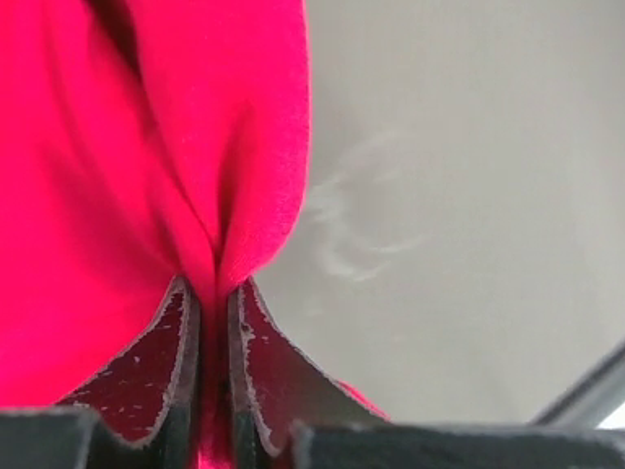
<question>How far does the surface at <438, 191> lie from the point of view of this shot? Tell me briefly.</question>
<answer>The surface at <438, 191> lies at roughly 250 millimeters from the camera.</answer>
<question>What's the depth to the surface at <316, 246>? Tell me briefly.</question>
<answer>The camera is separated from the surface at <316, 246> by 233 millimeters.</answer>
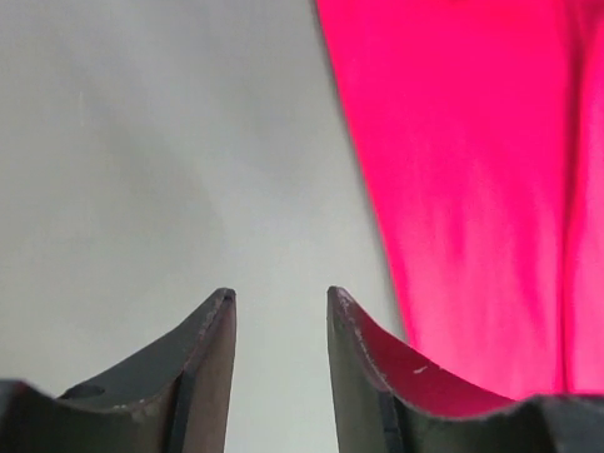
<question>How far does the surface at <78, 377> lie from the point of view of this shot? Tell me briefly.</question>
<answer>The surface at <78, 377> lies at roughly 236 millimeters from the camera.</answer>
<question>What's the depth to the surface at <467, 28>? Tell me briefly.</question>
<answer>The camera is separated from the surface at <467, 28> by 196 millimeters.</answer>
